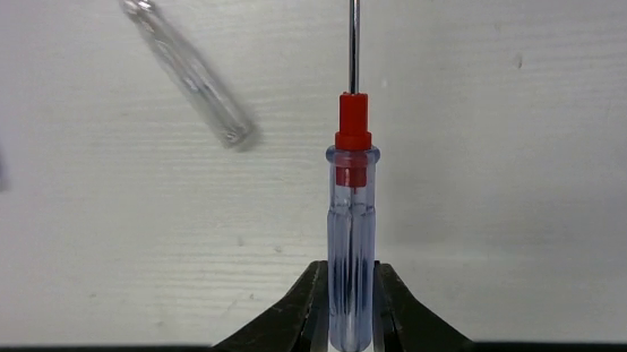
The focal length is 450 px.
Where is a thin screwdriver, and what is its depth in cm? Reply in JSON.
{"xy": [177, 54], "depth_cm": 18.5}
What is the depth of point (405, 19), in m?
0.175
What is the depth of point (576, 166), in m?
0.182
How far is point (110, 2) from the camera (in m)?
0.182
